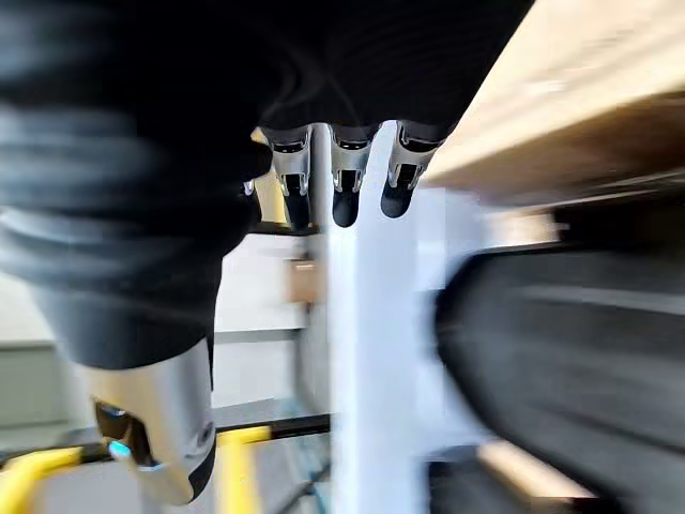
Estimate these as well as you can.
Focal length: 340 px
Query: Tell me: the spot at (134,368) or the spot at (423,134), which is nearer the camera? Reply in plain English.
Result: Going with the spot at (134,368).
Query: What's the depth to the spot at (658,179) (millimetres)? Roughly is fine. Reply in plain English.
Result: Looks like 160mm.
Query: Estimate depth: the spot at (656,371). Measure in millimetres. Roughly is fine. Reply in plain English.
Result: Estimated at 152mm.
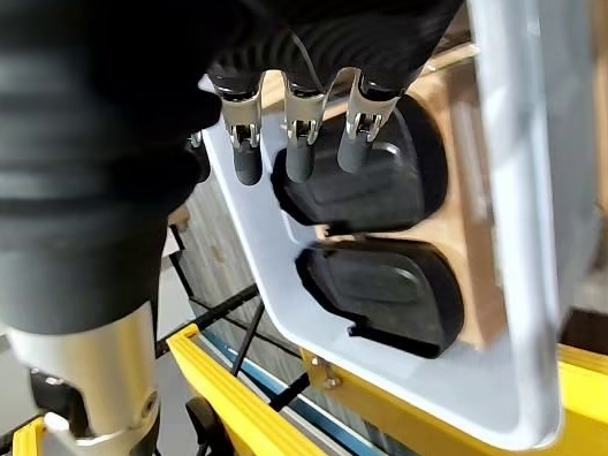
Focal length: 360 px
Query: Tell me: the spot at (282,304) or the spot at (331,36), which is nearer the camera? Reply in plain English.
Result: Going with the spot at (331,36).
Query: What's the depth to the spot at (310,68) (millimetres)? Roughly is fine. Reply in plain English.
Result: Looks like 86mm.
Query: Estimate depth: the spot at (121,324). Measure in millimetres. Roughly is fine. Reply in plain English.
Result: Estimated at 66mm.
